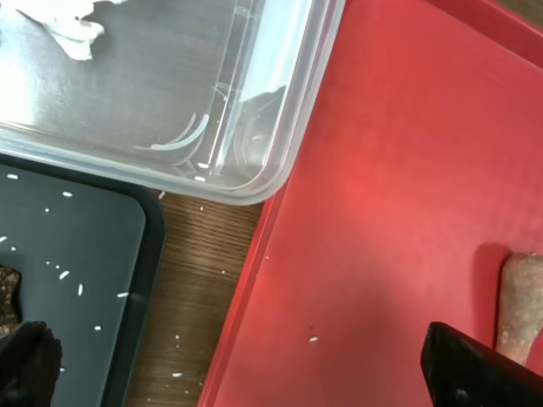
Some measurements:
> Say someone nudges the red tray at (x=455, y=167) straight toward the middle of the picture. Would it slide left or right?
left
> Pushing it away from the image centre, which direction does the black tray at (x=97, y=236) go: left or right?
left
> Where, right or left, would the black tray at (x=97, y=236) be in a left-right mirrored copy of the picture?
right
